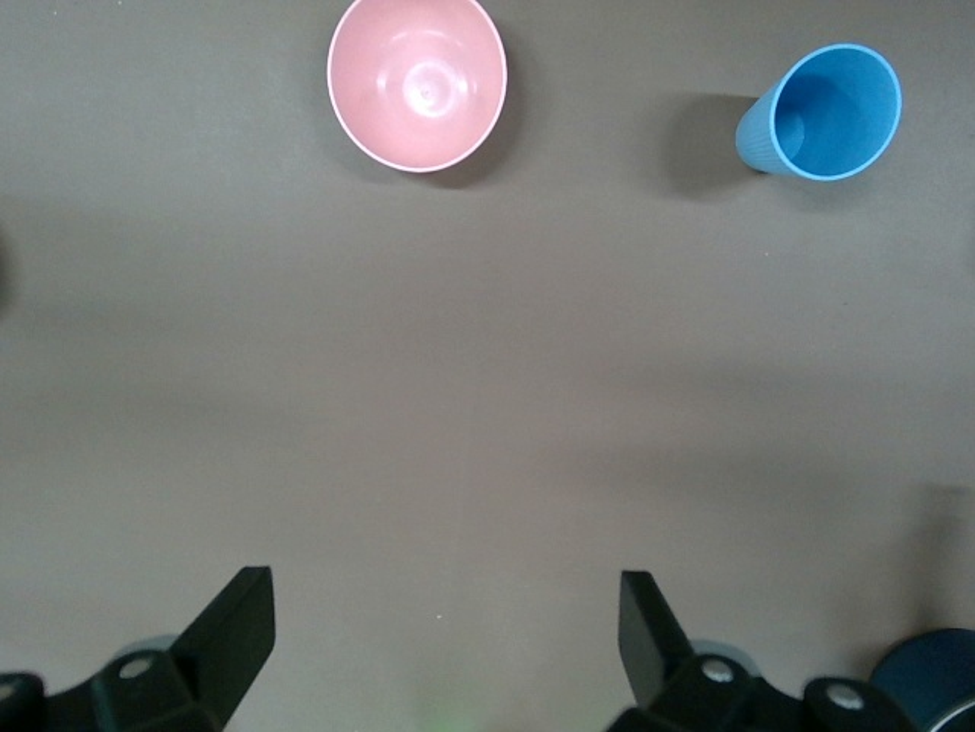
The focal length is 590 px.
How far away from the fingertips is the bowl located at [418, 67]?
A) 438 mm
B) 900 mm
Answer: A
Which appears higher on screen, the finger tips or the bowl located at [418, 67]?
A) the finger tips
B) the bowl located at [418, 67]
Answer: B
